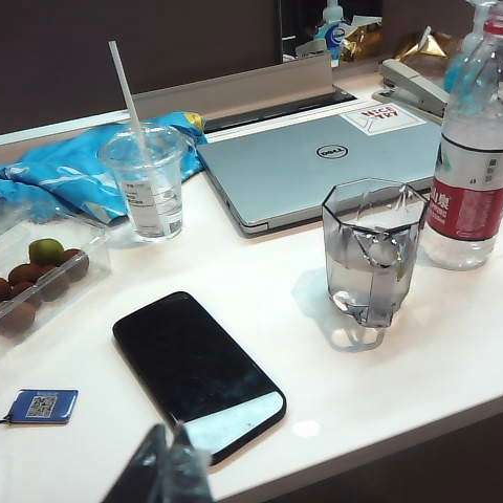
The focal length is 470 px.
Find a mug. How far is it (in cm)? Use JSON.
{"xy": [371, 253], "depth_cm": 35.0}
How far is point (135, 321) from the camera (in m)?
0.433
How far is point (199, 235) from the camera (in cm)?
54.8
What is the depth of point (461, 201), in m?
0.416
